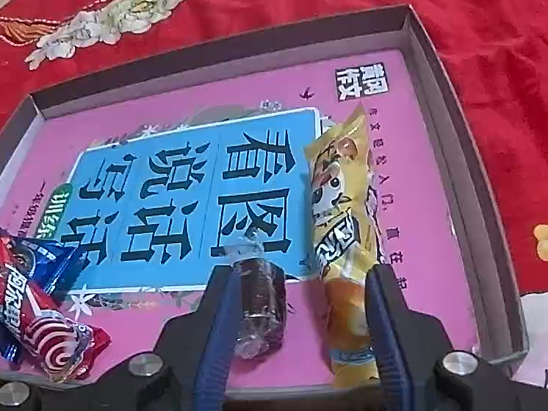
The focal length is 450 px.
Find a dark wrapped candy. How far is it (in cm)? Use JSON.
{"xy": [261, 298], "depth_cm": 15.7}
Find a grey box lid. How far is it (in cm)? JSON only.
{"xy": [485, 236], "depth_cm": 16.1}
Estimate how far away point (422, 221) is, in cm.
19.2
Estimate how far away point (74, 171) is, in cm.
27.5
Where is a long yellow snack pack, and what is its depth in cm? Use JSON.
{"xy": [341, 236], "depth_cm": 16.2}
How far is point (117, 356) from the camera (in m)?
0.17
